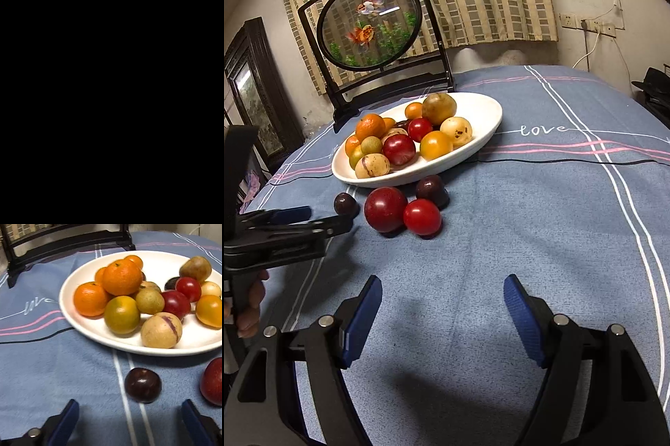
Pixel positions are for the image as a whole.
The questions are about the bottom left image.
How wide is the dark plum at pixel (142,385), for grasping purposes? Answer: 3.1 centimeters
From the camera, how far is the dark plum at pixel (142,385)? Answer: 12.4 centimeters
